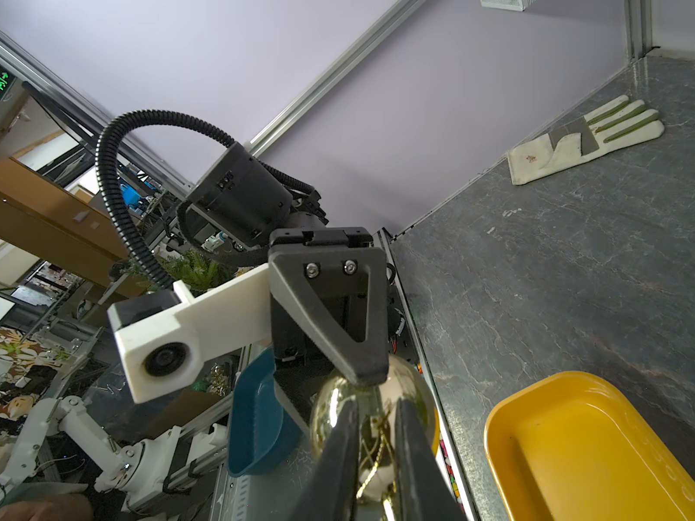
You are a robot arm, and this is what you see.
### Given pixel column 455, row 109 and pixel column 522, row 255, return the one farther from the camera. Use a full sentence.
For pixel column 455, row 109 versus pixel column 522, row 255, the deeper object is pixel column 455, row 109.

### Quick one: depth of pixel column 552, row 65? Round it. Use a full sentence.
The range from the camera to pixel column 552, row 65 is 24 inches.

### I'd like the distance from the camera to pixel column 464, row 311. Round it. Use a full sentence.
From the lens, pixel column 464, row 311 is about 21 inches away.

